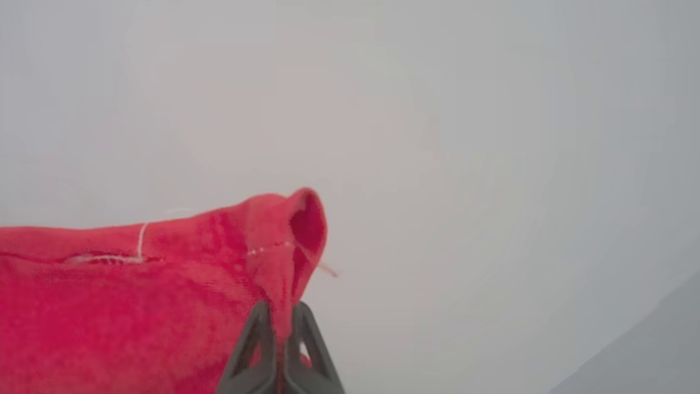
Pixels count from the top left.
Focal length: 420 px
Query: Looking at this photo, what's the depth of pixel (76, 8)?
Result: about 0.329 meters
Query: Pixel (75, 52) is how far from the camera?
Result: about 0.351 meters
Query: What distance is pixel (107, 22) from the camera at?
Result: about 0.337 meters
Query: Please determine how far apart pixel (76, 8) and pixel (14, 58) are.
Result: about 0.094 meters
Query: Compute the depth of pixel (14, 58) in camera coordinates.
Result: about 0.356 meters
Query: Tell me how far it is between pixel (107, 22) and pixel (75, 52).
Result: about 0.047 meters
